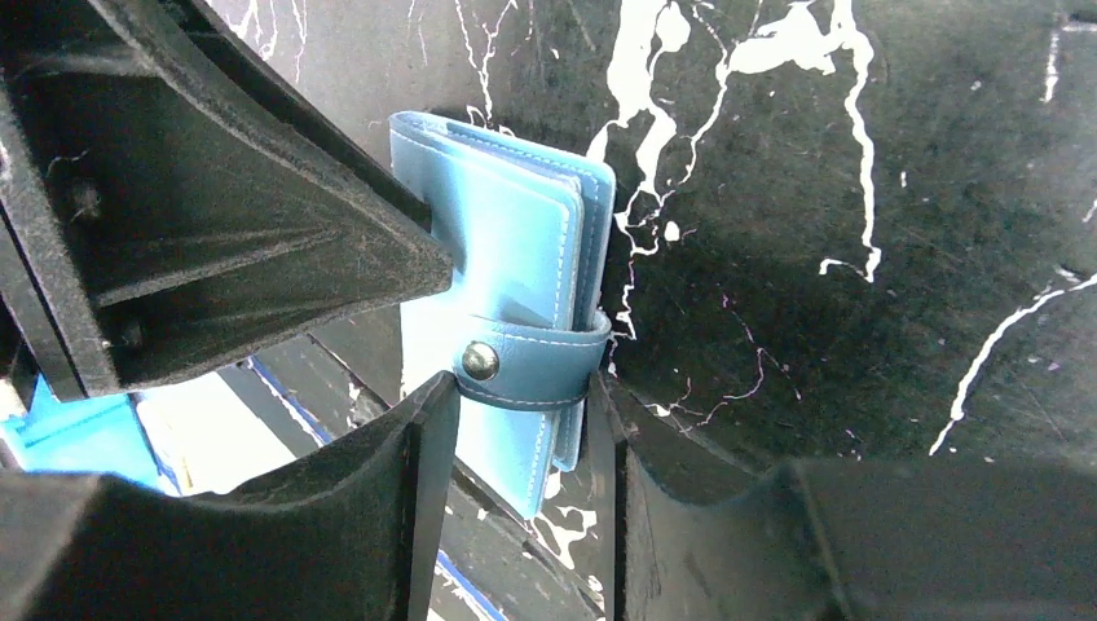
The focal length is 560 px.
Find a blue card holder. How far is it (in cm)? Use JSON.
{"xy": [515, 194], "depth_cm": 13.3}
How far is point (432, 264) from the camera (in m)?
0.144
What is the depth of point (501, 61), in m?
0.145
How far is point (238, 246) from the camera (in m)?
0.115
